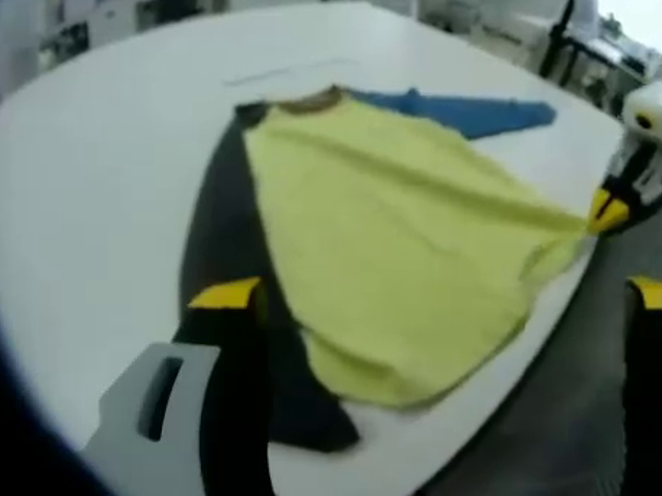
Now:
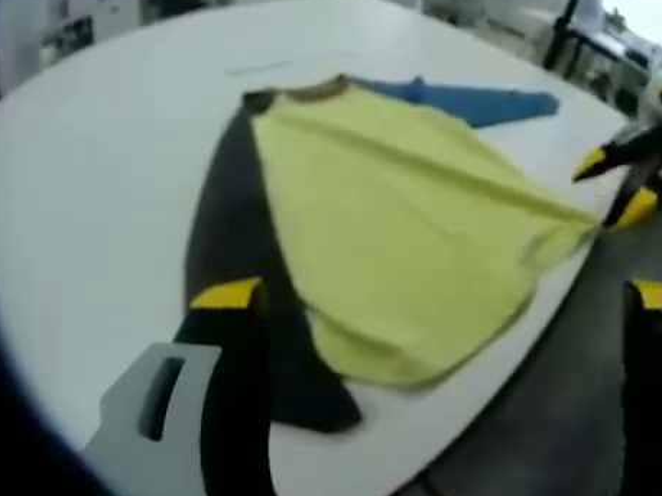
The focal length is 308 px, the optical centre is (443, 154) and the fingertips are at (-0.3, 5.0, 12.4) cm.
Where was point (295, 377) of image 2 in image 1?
[291, 394]
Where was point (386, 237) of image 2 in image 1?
[380, 254]
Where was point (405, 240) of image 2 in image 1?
[399, 257]
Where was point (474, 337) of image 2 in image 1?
[471, 356]
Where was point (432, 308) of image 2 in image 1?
[428, 327]
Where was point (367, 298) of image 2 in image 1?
[362, 318]
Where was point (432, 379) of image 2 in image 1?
[429, 399]
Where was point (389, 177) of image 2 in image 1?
[383, 192]
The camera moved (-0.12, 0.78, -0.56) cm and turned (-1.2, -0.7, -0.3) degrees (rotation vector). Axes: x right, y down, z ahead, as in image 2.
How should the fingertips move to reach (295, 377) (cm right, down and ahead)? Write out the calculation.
Same point in image 1: (291, 394)
Lens distortion: too large to triangulate
Depth by eye ~ 13.7 cm
Right of the camera ~ -9.3 cm
Down from the camera ~ 13.9 cm
Offset = (right, down, depth) - fingertips = (-9.3, 13.9, 13.7) - (-0.3, 5.0, 12.4) = (-9.0, 8.9, 1.3) cm
Would the fingertips close on that exact spot? no
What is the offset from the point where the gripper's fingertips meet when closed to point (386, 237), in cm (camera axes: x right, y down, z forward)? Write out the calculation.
Same point in image 1: (380, 254)
Lens distortion: small
Without the rotation = (380, 254) rotated by (1.2, 0.7, 0.3) degrees = (384, 246)
Shift in y = 246 - 237 = 9 px, too small to triangulate
Depth by eye ~ 25.7 cm
Right of the camera ~ -5.0 cm
Down from the camera ~ 7.2 cm
Offset = (right, down, depth) - fingertips = (-5.0, 7.2, 25.7) - (-0.3, 5.0, 12.4) = (-4.7, 2.2, 13.3) cm
Would the fingertips close on that exact spot? no
